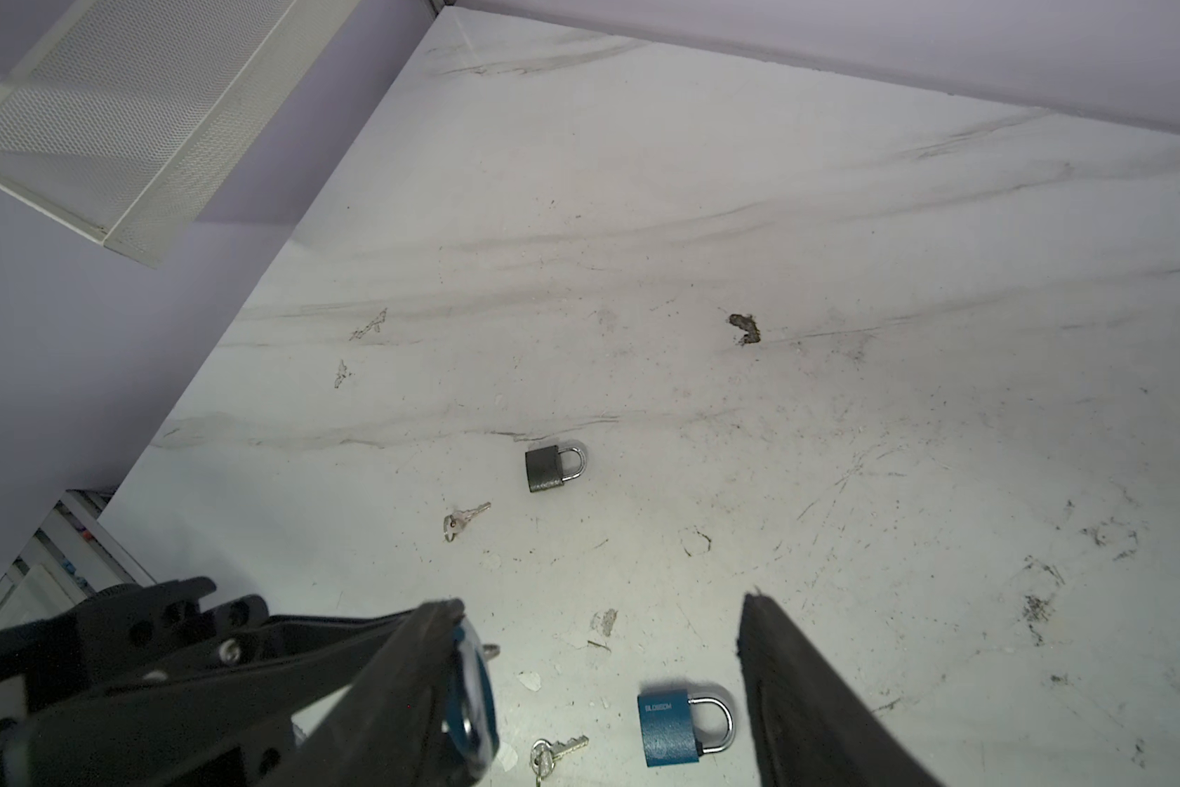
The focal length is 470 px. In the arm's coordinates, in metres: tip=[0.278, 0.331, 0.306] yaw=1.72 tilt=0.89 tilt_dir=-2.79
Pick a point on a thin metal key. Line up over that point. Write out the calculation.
Thin metal key: pixel (549, 753)
Where the gripper would land: (677, 581)
Offset right in the image ≈ -0.097 m
Offset up in the image ≈ -0.104 m
Image right, in the arm's axes = (cos(yaw), sin(yaw)) = (cos(1.72), sin(1.72)) = (-0.149, 0.989)
Image up, in the arm's axes = (-sin(yaw), cos(yaw)) = (-0.989, -0.149)
Move = offset right · image right + offset up · image up = -0.097 · (-0.149, 0.989) + (-0.104) · (-0.989, -0.149) = (0.117, -0.080) m
Target = tip + move = (0.278, 0.331) + (0.117, -0.080) = (0.395, 0.251) m
Length of the move = √(0.117² + (-0.080)²) = 0.142 m
Lined up already (within 0.02 m)? 0.142 ≥ 0.02, so no
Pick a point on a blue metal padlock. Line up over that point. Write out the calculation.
Blue metal padlock: pixel (670, 741)
Where the gripper would land: (677, 581)
Offset right in the image ≈ -0.010 m
Offset up in the image ≈ -0.088 m
Image right, in the arm's axes = (cos(yaw), sin(yaw)) = (cos(1.72), sin(1.72)) = (-0.149, 0.989)
Image up, in the arm's axes = (-sin(yaw), cos(yaw)) = (-0.989, -0.149)
Move = offset right · image right + offset up · image up = -0.010 · (-0.149, 0.989) + (-0.088) · (-0.989, -0.149) = (0.089, 0.003) m
Target = tip + move = (0.278, 0.331) + (0.089, 0.003) = (0.367, 0.334) m
Length of the move = √(0.089² + 0.003²) = 0.089 m
Lined up already (within 0.02 m)? 0.089 ≥ 0.02, so no
